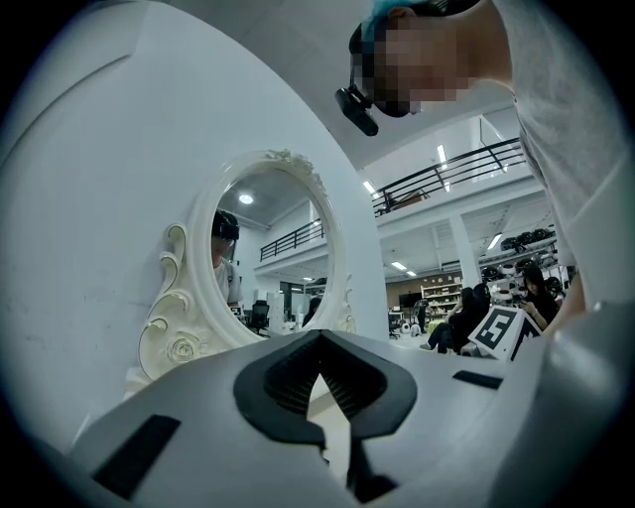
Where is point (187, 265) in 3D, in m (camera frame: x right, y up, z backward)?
(-0.248, -0.020, -0.234)

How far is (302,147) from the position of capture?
2.104ft

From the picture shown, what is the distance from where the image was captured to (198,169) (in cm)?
28.3

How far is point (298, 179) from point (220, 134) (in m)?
0.33

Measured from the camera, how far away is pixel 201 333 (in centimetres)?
23.0

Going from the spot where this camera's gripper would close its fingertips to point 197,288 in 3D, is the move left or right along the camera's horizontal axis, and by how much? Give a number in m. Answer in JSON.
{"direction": "left", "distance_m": 0.238}

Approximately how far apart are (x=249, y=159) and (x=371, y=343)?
0.52 m

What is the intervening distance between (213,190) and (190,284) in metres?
0.23

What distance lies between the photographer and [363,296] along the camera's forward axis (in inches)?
30.82

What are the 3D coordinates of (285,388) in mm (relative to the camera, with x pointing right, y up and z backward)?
(-16, -70, -62)

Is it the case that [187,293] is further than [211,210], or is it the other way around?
[211,210]

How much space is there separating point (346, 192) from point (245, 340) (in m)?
0.95

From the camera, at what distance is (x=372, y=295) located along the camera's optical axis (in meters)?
0.89

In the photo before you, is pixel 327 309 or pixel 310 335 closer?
pixel 310 335

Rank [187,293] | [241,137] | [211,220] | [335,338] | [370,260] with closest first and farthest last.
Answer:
[335,338], [187,293], [211,220], [241,137], [370,260]

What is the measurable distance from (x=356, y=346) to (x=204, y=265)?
0.32 meters

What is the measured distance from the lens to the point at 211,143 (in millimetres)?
315

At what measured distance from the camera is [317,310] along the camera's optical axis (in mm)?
498

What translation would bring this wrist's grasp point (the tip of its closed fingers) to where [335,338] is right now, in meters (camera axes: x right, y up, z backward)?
(0.005, -0.002, 0.019)

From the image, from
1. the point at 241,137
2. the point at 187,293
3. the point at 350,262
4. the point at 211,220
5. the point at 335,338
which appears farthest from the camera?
the point at 350,262

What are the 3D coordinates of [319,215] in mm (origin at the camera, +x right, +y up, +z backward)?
(15, 174, -652)

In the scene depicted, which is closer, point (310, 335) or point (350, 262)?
point (310, 335)

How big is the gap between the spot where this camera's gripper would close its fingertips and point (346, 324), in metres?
0.53

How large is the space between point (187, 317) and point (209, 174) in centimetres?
32.9

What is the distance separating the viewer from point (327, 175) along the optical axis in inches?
30.85

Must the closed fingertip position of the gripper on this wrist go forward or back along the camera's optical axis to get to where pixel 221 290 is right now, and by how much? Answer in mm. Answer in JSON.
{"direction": "forward", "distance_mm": 203}

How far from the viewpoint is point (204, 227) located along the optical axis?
282mm
